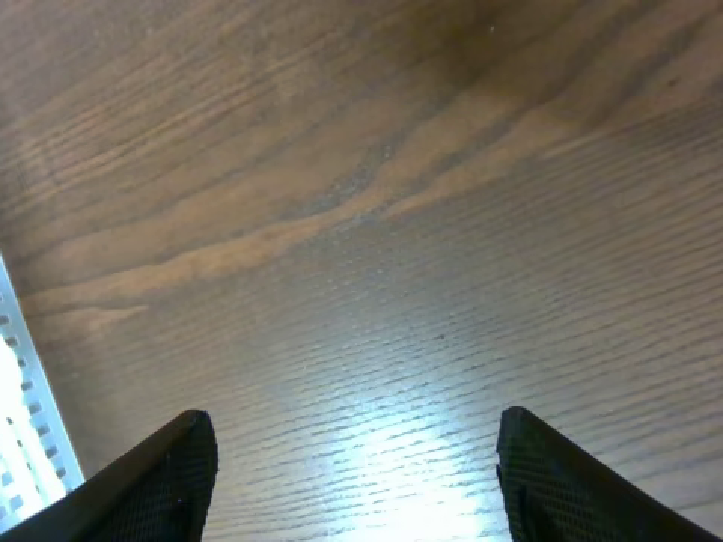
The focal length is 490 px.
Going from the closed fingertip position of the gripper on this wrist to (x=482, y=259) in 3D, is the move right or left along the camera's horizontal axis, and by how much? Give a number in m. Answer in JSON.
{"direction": "right", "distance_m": 0.058}

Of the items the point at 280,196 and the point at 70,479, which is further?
the point at 70,479

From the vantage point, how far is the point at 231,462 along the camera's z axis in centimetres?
26.6

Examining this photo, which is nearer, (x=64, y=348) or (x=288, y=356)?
(x=288, y=356)

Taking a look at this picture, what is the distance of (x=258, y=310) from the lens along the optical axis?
0.826ft

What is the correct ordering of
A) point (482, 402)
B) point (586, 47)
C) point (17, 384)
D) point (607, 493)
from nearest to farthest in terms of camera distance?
point (607, 493) < point (586, 47) < point (482, 402) < point (17, 384)

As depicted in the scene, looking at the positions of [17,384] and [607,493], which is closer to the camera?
[607,493]

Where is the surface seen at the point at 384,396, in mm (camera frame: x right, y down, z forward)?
(11, 62, 242)

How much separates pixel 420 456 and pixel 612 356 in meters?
0.100

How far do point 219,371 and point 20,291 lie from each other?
137 mm

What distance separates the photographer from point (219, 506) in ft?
0.891

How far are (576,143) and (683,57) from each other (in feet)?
0.165

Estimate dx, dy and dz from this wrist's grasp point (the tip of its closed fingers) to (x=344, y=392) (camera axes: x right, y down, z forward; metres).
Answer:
(-0.006, 0.027, 0.152)

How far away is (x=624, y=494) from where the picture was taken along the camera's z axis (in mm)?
62

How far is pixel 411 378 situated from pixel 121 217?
0.178m

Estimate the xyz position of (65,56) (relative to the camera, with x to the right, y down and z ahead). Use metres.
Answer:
(-0.162, -0.118, 0.261)

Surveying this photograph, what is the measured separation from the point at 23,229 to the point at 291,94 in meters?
0.182

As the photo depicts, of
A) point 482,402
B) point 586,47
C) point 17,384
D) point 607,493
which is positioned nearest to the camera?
point 607,493

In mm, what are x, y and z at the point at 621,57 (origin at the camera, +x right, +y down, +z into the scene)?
(107, -88, 202)

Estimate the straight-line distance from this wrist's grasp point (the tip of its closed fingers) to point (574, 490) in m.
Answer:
0.043

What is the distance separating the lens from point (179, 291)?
0.856 feet

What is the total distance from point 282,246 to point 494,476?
15.2cm

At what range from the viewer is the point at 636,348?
21.4 cm

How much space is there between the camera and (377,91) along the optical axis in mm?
225

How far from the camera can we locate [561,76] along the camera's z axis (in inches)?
8.17

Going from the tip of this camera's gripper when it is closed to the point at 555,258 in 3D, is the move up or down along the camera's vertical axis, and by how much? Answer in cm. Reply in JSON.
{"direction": "up", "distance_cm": 4.0}

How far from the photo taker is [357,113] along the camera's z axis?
228 mm
